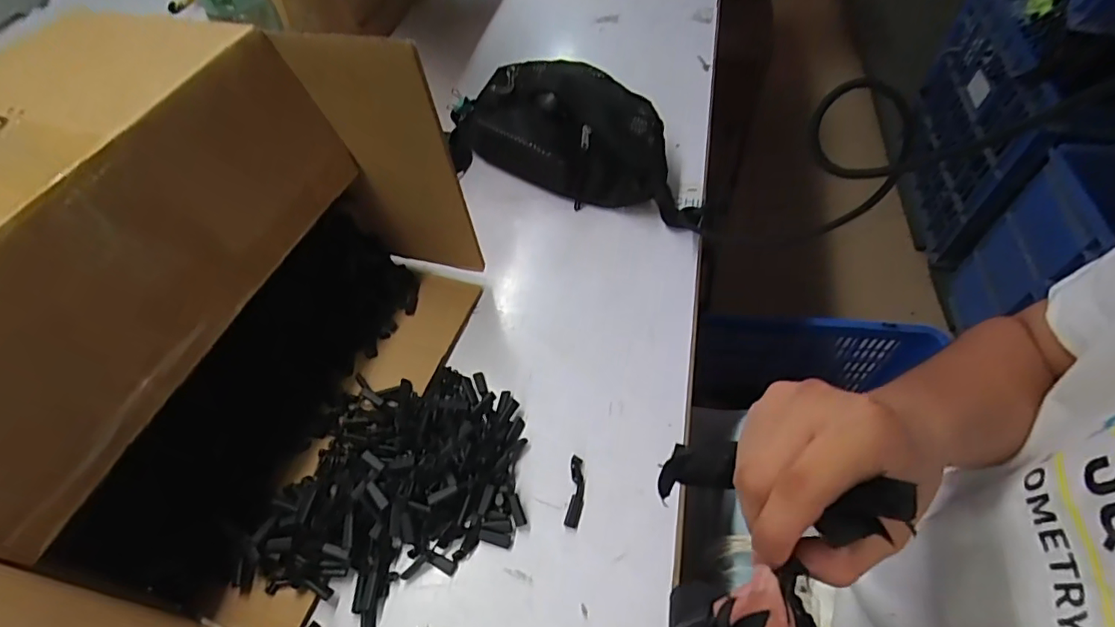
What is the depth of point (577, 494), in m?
0.414
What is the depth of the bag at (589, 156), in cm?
60.5
